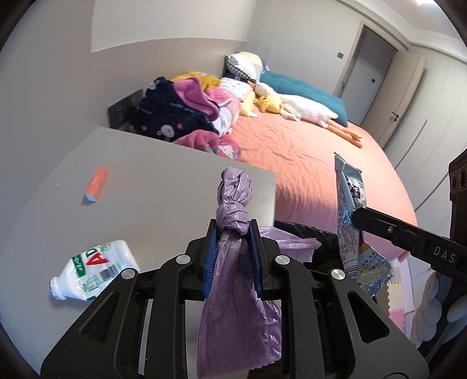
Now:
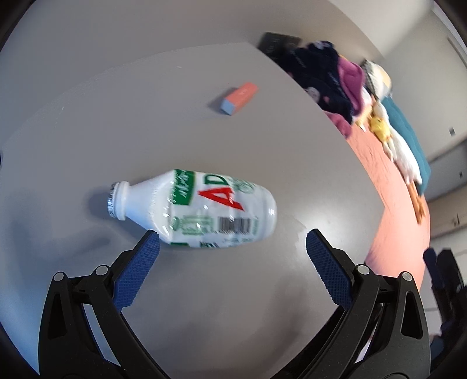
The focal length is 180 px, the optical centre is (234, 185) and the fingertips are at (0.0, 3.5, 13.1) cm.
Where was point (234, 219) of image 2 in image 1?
[107, 269]
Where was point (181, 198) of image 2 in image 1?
[81, 272]
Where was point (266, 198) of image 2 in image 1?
[119, 247]
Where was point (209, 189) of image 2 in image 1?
[90, 259]
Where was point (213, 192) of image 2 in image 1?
[92, 260]
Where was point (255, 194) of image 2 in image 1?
[111, 248]
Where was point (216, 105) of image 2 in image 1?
[85, 200]
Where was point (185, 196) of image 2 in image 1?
[82, 270]
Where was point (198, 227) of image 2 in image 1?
[94, 284]
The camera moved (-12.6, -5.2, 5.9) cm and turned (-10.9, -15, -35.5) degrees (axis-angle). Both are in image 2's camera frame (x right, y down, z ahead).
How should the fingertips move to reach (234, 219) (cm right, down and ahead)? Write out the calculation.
Same point in image 1: (107, 269)
Lens distortion: too large to triangulate
Depth ≈ 14.2 cm
Right of the camera = (x - centre x) · depth / focal length = (234 - 234) · 14.2 / 180 = 0.0 cm
Down from the camera = (y - centre y) · depth / focal length = (219 - 185) · 14.2 / 180 = 2.7 cm
Offset = (right, down, depth) - fingertips = (0.0, 2.7, 14.2) - (0.0, 3.5, 13.1) = (0.0, -0.8, 1.1) cm
Would the fingertips close on that exact spot? maybe
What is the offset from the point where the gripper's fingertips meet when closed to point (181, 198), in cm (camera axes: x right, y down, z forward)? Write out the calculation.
Same point in image 1: (81, 272)
Lens distortion: too large to triangulate
Depth ≈ 13.9 cm
Right of the camera = (x - centre x) · depth / focal length = (181 - 234) · 13.9 / 180 = -4.1 cm
Down from the camera = (y - centre y) · depth / focal length = (198 - 185) · 13.9 / 180 = 1.0 cm
Offset = (right, down, depth) - fingertips = (-4.1, 1.0, 13.9) - (0.0, 3.5, 13.1) = (-4.1, -2.5, 0.8) cm
Would the fingertips close on that exact spot? no
